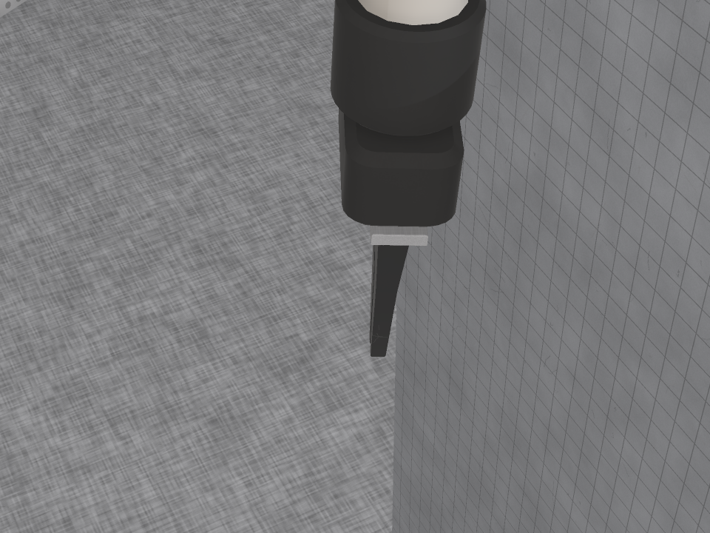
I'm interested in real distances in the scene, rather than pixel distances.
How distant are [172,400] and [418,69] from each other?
5.160ft

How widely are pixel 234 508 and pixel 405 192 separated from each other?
4.634 ft

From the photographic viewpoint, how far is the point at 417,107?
1.760 ft

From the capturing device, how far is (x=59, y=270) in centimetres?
224.4

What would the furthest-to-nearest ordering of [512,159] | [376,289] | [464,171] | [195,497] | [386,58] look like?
1. [195,497]
2. [464,171]
3. [512,159]
4. [376,289]
5. [386,58]

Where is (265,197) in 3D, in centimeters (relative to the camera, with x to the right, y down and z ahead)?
(-15.5, -12.0, 237.1)

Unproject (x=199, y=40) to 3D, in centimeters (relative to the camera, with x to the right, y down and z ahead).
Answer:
(-30.9, -44.9, 271.2)

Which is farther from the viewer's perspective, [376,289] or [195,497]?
[195,497]

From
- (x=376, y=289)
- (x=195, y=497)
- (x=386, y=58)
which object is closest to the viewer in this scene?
(x=386, y=58)

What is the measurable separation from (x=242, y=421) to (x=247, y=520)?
0.18m

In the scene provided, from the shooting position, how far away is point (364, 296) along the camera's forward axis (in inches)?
86.47

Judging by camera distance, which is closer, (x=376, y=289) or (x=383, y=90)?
(x=383, y=90)

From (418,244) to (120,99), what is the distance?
2.08 meters

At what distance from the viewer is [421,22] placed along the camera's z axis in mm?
518

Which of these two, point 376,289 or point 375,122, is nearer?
point 375,122

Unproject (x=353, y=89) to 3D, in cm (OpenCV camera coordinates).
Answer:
(0.0, -7.0, 54.1)

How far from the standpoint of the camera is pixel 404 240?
0.57 m

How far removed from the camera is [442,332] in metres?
1.11

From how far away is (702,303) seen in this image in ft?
2.46

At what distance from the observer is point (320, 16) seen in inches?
108.98

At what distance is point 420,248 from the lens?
1096 mm

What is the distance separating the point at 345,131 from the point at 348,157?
1.5 centimetres

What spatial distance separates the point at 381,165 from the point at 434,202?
2.9 cm
